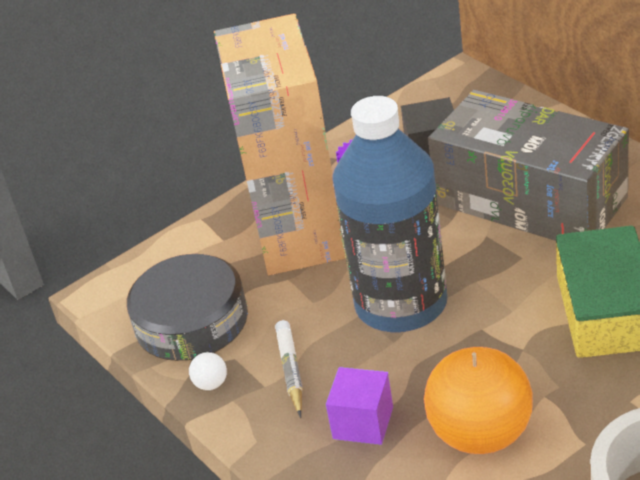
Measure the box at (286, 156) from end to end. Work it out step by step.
True span ≈ 18.6 cm
Endpoints: (258, 22), (310, 265)
Apparent span = √((310 − 258)² + (265 − 22)²) = 249 px
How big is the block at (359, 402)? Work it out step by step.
True span ≈ 4.7 cm
Endpoints: (355, 441), (363, 370)
Apparent span = √((363 − 355)² + (441 − 370)²) = 71 px
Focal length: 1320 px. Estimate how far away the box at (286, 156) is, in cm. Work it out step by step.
Depth = focal length × true span / apparent span = 1320 × 18.6 / 249 = 98.6 cm
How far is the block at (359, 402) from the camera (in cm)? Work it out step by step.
Depth = focal length × true span / apparent span = 1320 × 4.7 / 71 = 87.4 cm
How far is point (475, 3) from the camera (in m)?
1.150
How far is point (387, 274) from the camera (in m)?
0.903
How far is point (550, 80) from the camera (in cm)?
111.8
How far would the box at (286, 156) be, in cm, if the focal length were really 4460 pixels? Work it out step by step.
Depth = focal length × true span / apparent span = 4460 × 18.6 / 249 = 333.2 cm
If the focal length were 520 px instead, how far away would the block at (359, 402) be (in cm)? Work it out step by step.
Depth = focal length × true span / apparent span = 520 × 4.7 / 71 = 34.4 cm
